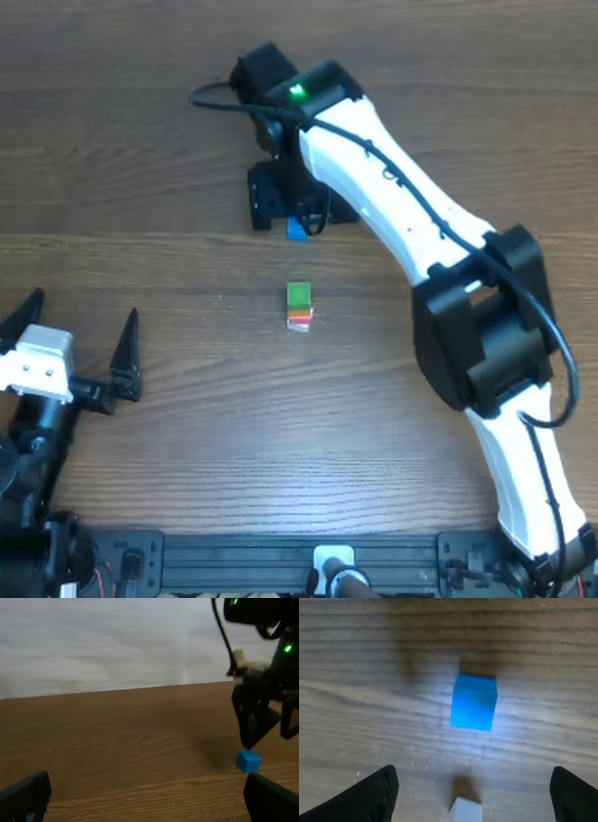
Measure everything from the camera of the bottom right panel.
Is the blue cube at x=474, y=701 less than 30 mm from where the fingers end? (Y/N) N
